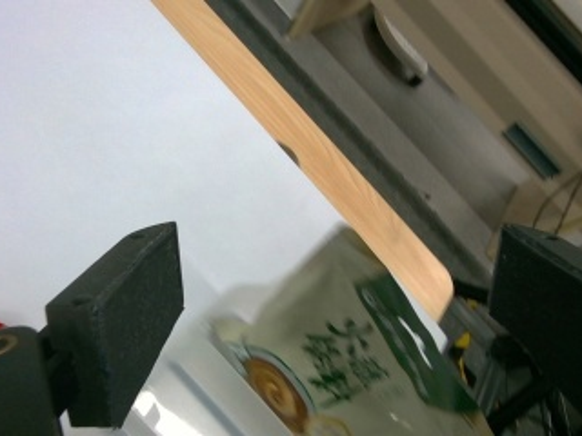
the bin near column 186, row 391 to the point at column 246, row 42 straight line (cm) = 136.7
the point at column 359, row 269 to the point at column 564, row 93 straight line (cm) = 120.0
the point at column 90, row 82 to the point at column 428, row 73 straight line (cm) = 182.2
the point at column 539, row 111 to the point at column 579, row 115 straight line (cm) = 10.1
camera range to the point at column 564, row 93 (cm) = 107.8
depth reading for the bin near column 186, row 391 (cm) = 26.9
